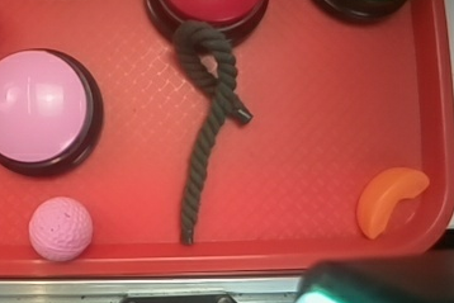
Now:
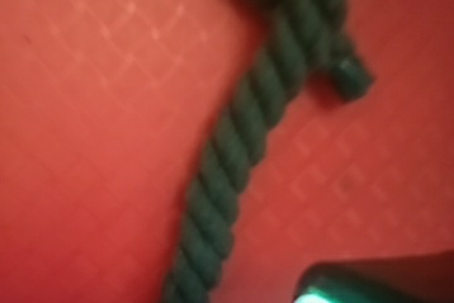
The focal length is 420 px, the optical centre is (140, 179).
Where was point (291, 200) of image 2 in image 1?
[229, 161]
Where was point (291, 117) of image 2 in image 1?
[227, 131]
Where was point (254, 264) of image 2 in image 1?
[217, 185]
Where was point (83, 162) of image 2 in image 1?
[154, 150]
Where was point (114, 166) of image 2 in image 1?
[164, 151]
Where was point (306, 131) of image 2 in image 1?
[233, 136]
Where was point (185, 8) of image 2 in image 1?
[186, 96]
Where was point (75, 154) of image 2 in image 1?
[151, 147]
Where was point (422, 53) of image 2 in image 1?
[278, 104]
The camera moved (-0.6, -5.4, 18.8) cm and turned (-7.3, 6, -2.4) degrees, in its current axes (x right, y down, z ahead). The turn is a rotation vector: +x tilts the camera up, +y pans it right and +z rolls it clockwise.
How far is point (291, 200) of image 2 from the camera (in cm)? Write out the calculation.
In image 1: (229, 161)
Lens distortion: small
With the camera's turn undone = (229, 161) rotated by (7.3, -6, 2.4) degrees = (186, 110)
Disparity in x = 186 - 291 = -105 px
Pixels from centre = 186 - 140 = 46 px
Depth = (focal length * move right - pixels from centre * move ahead) / disparity = (420 * (-0.6) - 46 * 18.8) / (-105) = (-252 - 864.8) / (-105) = -1116.8 / (-105) = 10.6 cm
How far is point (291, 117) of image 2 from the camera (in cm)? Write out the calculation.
In image 1: (227, 131)
Lens distortion: small
With the camera's turn undone = (227, 131) rotated by (7.3, -6, 2.4) degrees = (186, 80)
Disparity in x = 186 - 291 = -105 px
Pixels from centre = 186 - 140 = 46 px
Depth = (focal length * move right - pixels from centre * move ahead) / disparity = (420 * (-0.6) - 46 * 18.8) / (-105) = (-252 - 864.8) / (-105) = -1116.8 / (-105) = 10.6 cm
